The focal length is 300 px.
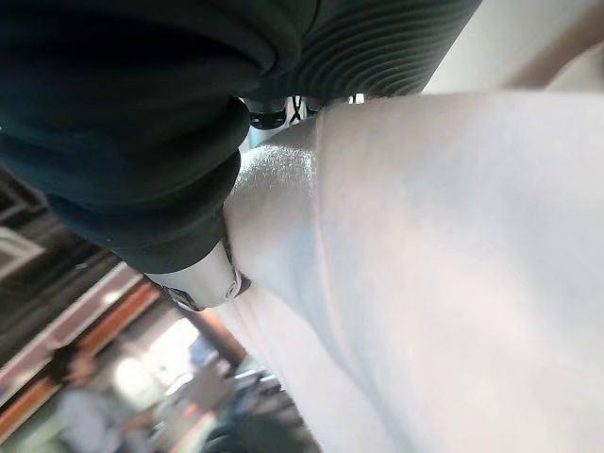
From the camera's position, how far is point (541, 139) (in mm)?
62

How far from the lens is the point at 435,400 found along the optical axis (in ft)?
0.22

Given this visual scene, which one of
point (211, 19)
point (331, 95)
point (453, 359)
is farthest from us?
point (331, 95)

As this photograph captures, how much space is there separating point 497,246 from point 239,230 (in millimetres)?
64

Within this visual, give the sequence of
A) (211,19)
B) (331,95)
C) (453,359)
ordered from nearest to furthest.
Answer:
(211,19) → (453,359) → (331,95)

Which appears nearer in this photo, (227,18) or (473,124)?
(227,18)

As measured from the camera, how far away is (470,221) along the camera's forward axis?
2.61 inches

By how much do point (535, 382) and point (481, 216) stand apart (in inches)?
1.41

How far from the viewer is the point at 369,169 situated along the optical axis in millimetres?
74

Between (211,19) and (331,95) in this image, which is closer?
(211,19)

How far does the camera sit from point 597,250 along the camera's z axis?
56 millimetres

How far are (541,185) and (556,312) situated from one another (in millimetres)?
26

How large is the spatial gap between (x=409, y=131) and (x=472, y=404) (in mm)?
64

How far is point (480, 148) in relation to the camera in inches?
2.59

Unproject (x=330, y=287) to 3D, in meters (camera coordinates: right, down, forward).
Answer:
(0.011, 0.012, 0.078)

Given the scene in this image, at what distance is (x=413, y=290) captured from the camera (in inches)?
2.75

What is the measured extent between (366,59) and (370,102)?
13mm

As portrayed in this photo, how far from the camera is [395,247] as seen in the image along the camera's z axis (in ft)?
0.23

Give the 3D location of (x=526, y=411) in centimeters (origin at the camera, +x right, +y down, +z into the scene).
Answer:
(4.9, 3.5, 6.1)

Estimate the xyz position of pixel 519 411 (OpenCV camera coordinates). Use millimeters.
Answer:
(48, 35, 62)

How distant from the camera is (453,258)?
0.07m

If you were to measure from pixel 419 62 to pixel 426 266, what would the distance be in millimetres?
61
